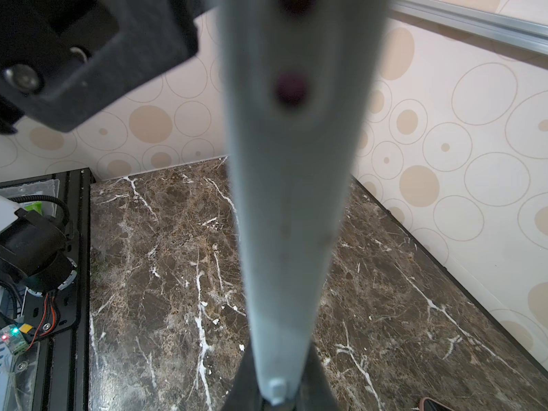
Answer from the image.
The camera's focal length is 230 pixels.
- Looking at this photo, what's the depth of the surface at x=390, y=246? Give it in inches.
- 22.7 in from the camera.
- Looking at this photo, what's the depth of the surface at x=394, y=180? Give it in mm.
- I'd estimate 655 mm.
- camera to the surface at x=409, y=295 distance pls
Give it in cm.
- Around 49.3 cm.
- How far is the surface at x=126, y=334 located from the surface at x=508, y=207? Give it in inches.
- About 29.1 in, straight-line.
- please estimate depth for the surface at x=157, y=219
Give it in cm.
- The depth is 55.2 cm.
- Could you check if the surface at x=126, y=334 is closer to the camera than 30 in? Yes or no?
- yes
